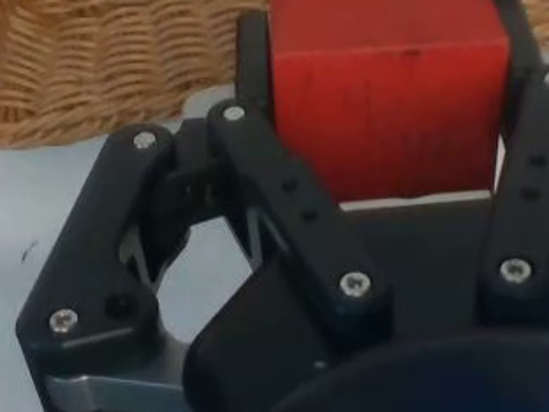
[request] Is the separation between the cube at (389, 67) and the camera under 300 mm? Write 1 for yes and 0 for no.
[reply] 1
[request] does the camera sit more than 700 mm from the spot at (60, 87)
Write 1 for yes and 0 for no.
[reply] 0
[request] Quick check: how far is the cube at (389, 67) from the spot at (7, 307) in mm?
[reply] 412 mm
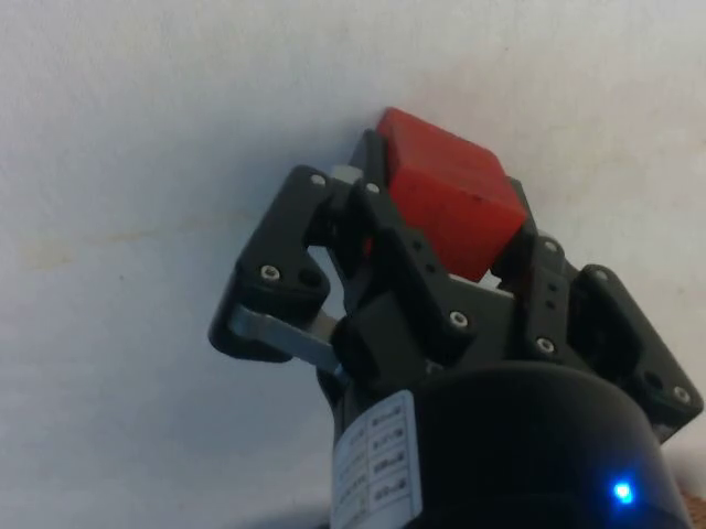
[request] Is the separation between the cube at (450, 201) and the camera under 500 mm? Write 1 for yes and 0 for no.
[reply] 1
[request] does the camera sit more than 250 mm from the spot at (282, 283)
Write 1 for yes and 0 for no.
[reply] 0
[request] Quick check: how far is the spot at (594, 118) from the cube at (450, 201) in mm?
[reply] 89 mm
